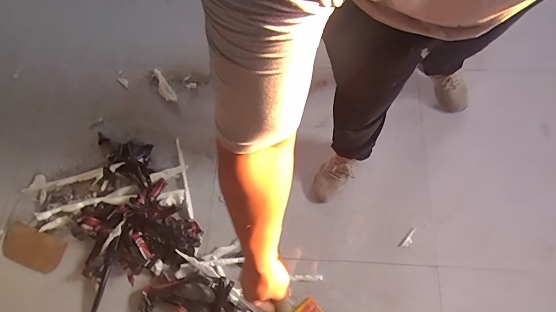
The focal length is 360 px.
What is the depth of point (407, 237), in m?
1.254
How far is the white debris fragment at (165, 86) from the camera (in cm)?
156.4
